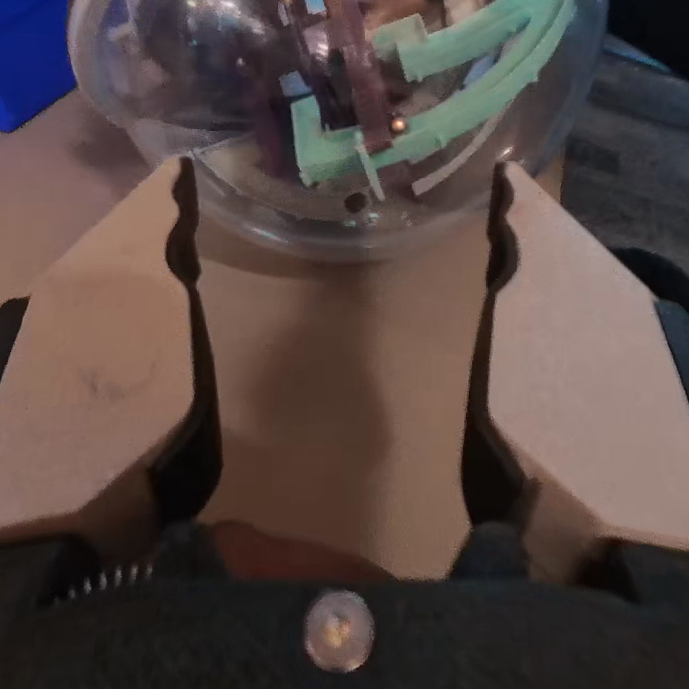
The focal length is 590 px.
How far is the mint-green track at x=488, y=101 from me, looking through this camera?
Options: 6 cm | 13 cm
13 cm
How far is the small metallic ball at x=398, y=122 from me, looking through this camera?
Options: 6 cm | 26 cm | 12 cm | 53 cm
12 cm
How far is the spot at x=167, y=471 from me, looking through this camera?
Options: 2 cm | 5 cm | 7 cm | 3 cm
7 cm
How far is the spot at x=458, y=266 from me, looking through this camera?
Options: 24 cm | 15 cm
24 cm
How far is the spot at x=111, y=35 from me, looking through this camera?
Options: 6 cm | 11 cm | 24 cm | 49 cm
11 cm
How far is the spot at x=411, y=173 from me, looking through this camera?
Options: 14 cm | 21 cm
14 cm
